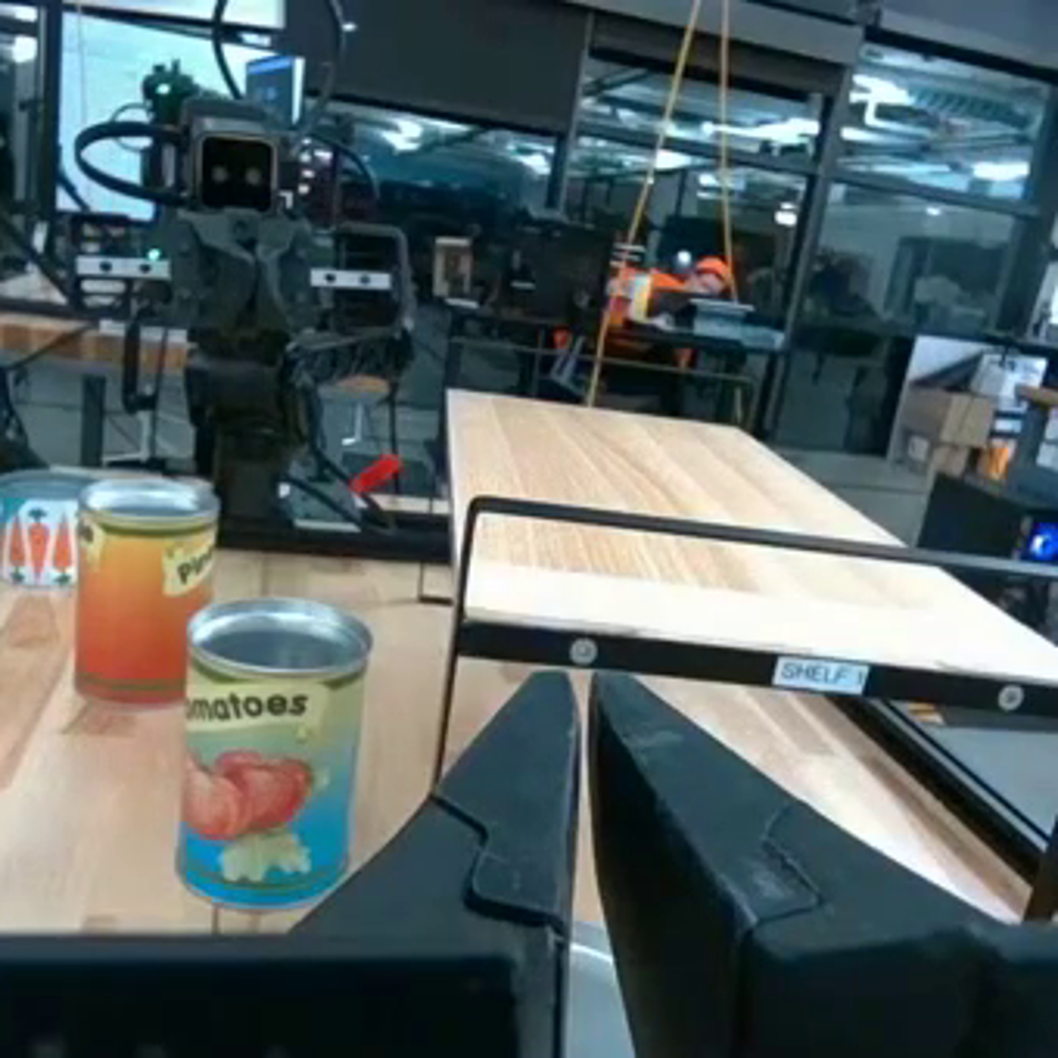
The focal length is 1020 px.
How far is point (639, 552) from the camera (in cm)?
35.9
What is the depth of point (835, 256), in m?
5.14
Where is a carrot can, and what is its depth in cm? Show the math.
Position in the image: (147, 533)
Opposite edges: (143, 701), (148, 480)
Span in pixels = sqrt((148 - 143)^2 + (701 - 480)^2) = 221 px
Physical span ≈ 10.8 cm
Depth = focal length * physical span / span in pixels = 1020 * 10.8 / 221 = 49.8 cm
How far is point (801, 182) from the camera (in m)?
4.97
